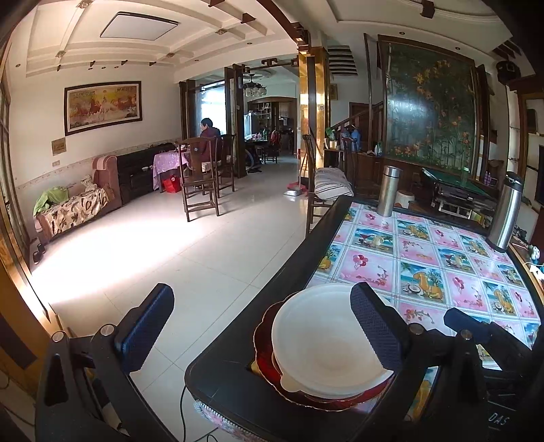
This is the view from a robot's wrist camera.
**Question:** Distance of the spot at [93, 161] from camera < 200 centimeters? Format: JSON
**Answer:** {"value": false}

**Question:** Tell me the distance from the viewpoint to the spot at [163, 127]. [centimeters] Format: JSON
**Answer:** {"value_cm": 428}

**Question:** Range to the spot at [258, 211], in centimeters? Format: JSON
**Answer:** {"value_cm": 272}

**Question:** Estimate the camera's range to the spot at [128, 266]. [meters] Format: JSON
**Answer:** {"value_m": 1.64}

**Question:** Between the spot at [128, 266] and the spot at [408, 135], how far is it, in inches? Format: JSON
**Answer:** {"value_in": 163}

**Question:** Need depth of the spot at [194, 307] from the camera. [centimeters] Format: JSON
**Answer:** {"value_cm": 126}

